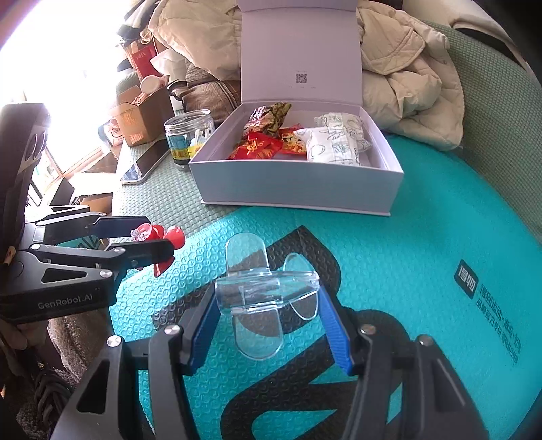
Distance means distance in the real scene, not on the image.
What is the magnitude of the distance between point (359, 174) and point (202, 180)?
0.16m

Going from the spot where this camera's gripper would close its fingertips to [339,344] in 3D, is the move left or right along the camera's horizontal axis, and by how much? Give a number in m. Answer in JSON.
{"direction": "right", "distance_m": 0.027}

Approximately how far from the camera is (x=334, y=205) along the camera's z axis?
214 mm

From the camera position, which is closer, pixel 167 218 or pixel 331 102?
pixel 167 218

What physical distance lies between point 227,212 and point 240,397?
0.624 feet

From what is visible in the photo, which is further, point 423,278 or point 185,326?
point 423,278

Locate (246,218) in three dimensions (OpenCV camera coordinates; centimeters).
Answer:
(-2.5, -1.7, 22.2)

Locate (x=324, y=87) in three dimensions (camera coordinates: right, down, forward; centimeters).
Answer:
(9.8, -25.9, 29.2)

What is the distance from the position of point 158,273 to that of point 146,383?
4.01 inches

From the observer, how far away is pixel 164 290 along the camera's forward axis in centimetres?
17.6

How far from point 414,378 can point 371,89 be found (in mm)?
412

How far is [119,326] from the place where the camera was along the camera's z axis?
5.92 inches

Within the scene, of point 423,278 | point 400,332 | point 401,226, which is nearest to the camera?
point 400,332

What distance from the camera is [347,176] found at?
0.600 feet

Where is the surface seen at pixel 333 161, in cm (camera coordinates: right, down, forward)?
(7.0, -7.9, 21.0)

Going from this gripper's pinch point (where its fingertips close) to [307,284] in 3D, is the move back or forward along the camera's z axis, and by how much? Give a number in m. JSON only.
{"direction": "back", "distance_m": 0.018}

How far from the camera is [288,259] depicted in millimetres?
191

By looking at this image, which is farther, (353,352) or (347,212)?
(347,212)

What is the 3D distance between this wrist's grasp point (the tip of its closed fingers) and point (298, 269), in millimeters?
60

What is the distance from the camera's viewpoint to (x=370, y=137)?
0.26 m

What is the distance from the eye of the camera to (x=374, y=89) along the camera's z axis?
0.902ft

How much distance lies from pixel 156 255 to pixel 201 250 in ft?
0.22

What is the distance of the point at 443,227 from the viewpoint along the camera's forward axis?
194 millimetres

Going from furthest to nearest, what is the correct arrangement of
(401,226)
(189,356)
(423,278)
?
(401,226) > (423,278) > (189,356)

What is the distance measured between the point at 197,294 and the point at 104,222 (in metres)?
0.10

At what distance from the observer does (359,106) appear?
0.969 ft

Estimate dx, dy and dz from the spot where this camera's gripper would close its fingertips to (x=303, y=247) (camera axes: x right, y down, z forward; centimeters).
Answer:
(3.1, -2.3, 6.8)
